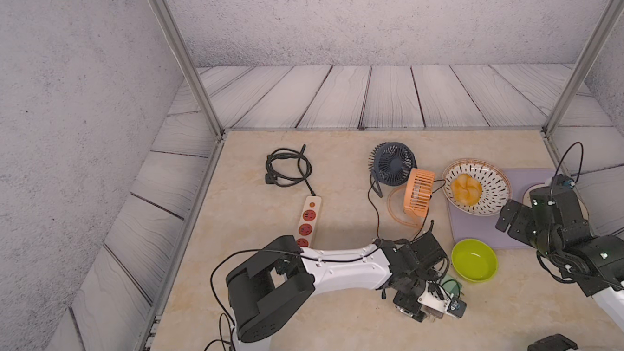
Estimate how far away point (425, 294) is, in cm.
73.2
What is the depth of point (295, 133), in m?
1.241
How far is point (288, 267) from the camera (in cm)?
51.4
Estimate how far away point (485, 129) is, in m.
1.259
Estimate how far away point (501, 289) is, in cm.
87.8
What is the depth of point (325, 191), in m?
1.071
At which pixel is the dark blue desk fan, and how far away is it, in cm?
(391, 163), 101.9 cm
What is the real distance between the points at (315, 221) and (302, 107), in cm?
42.6
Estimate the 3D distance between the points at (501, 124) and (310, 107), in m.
0.683
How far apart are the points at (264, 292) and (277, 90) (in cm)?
79.0
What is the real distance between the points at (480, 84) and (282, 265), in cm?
87.5
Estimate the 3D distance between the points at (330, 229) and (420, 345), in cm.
36.7
